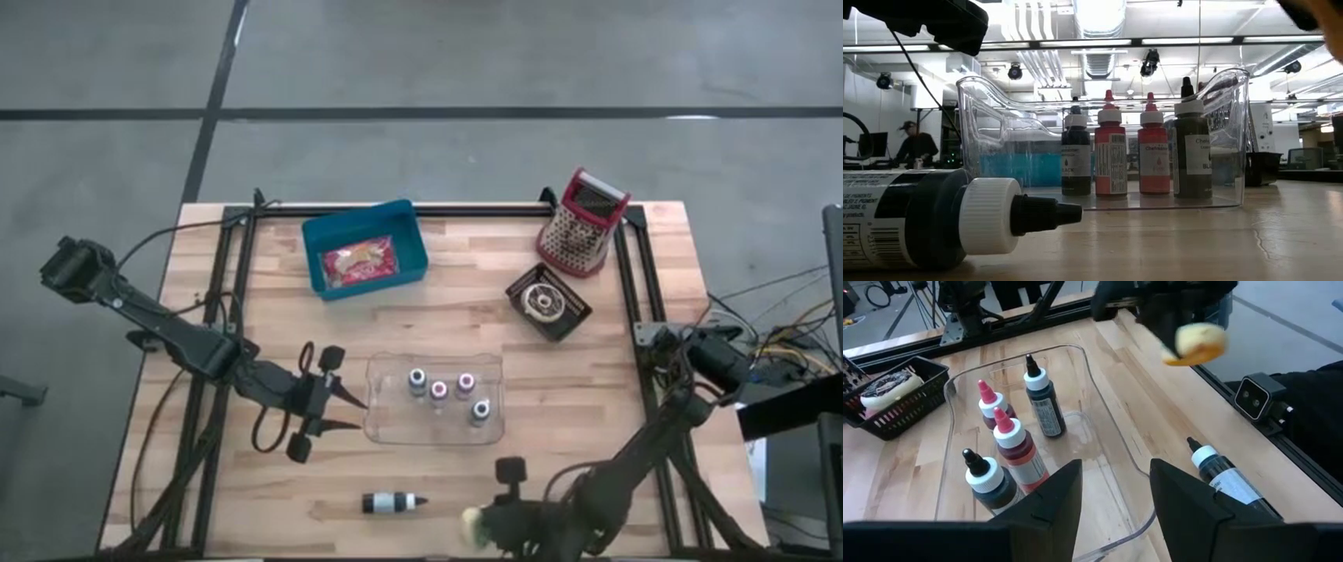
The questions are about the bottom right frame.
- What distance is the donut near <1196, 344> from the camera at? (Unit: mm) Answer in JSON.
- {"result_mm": 286}
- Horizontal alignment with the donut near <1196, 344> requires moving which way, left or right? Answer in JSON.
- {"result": "right"}
